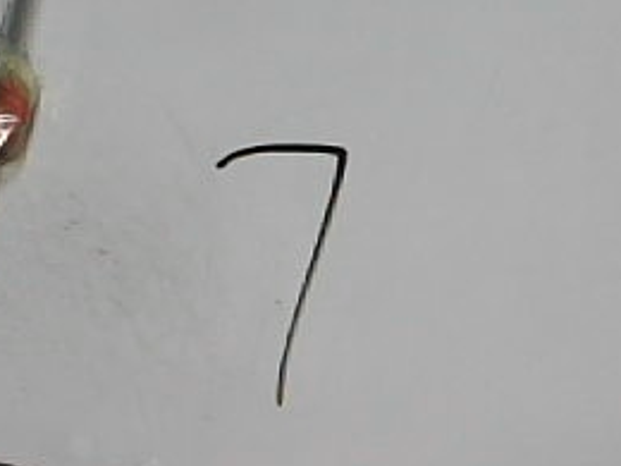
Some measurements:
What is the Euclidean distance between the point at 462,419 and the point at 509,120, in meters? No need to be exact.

Looks like 0.09 meters.

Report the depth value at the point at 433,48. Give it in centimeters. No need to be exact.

I'd estimate 37 centimeters.

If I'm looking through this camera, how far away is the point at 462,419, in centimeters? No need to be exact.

It's roughly 33 centimeters from the lens.

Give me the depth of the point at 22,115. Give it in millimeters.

Around 444 millimeters.

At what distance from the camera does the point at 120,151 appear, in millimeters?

Looks like 418 millimeters.

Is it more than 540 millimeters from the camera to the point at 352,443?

No

